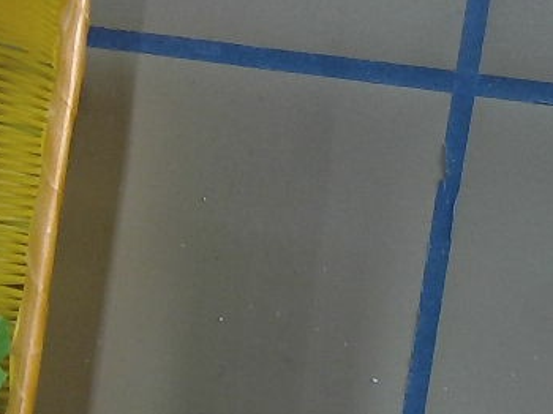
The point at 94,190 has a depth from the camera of 36 centimetres.
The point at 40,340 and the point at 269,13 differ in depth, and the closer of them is the point at 40,340.
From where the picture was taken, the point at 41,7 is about 32 centimetres away.
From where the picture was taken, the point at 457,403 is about 33 centimetres away.
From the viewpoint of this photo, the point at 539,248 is 32 centimetres away.
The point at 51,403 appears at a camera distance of 37 centimetres.
